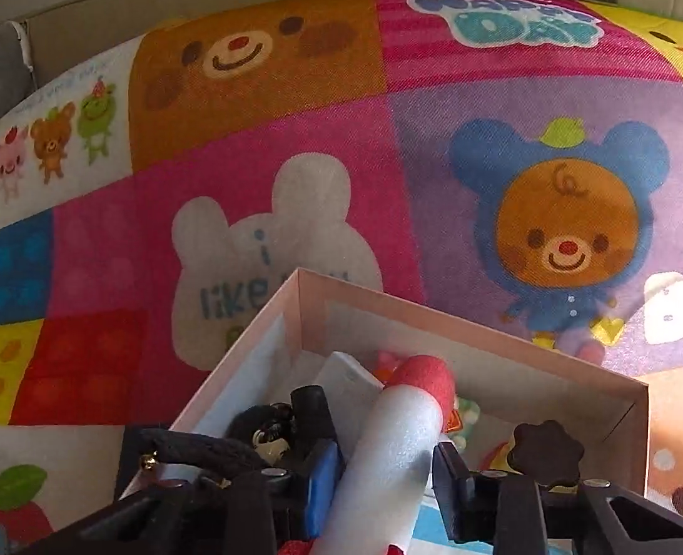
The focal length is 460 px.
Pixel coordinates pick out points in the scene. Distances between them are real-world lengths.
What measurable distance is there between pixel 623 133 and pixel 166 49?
32.2cm

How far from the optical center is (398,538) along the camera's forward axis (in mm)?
112

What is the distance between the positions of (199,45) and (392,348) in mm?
257

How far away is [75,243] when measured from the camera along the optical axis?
0.333 metres

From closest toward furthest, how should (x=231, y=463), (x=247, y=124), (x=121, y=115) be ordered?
(x=231, y=463), (x=247, y=124), (x=121, y=115)

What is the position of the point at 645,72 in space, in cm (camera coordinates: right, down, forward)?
(18.2, -13.6, 22.5)

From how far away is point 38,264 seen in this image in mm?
337

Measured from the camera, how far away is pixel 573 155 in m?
0.232

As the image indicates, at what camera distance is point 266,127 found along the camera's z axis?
28.1cm

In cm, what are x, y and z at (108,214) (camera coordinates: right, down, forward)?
(-17.9, -5.3, 32.6)

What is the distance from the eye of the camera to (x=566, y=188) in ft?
0.775

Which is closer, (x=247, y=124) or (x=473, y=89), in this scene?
(x=473, y=89)

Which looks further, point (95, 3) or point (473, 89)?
point (95, 3)

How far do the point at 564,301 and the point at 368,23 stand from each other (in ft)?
0.718

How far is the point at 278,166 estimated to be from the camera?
28.1cm

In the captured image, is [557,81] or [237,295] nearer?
[557,81]

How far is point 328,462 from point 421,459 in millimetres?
33

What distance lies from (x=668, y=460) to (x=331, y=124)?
0.293 m

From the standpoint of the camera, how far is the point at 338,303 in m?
0.245

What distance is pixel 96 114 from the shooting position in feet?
1.074

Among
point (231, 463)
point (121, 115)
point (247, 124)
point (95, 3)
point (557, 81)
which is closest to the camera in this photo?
point (231, 463)

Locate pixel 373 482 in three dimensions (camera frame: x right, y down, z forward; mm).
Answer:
(8, 58, 124)

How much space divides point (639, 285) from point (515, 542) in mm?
239
